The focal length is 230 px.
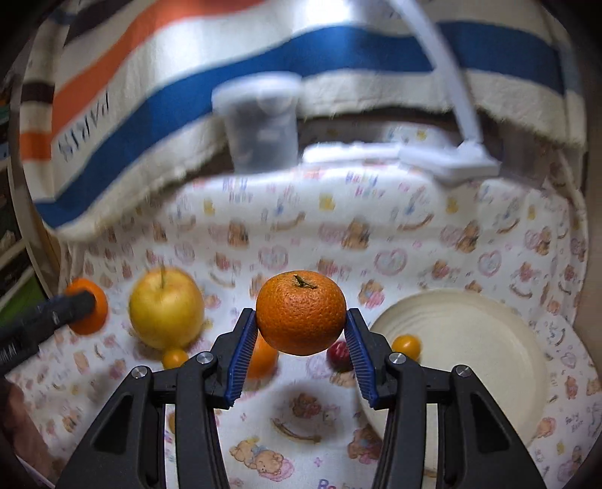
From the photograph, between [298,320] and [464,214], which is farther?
[464,214]

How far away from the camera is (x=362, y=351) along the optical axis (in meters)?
0.081

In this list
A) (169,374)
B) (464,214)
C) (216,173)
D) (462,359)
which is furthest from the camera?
(216,173)

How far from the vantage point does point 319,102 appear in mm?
221

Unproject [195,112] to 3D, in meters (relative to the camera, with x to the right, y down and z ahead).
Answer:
(-0.121, -0.161, 0.207)

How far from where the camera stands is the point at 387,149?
0.242 m

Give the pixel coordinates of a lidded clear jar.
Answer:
(261,128)

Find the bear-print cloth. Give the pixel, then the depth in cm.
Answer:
[301, 245], 25.0 cm

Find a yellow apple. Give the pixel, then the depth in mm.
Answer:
(165, 312), 181 mm

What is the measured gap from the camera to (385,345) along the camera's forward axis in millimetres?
83

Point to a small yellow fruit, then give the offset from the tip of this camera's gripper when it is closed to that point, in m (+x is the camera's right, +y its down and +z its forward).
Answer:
(406,345), offset (0.087, 0.040, 0.038)

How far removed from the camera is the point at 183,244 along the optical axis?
11.28 inches

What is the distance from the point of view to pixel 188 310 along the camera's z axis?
0.653ft

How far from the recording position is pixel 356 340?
0.090m

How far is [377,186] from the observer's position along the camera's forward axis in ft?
0.681

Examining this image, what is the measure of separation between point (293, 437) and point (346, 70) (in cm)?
34.1

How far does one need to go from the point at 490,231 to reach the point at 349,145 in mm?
198

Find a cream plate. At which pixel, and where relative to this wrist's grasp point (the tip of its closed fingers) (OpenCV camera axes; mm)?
(470, 357), offset (160, 62, 30)

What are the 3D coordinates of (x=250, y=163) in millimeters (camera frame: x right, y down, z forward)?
(-55, -98, 233)

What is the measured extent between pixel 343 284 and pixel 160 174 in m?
0.250

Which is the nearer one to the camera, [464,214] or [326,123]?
[464,214]

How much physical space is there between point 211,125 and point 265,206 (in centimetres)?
12.7
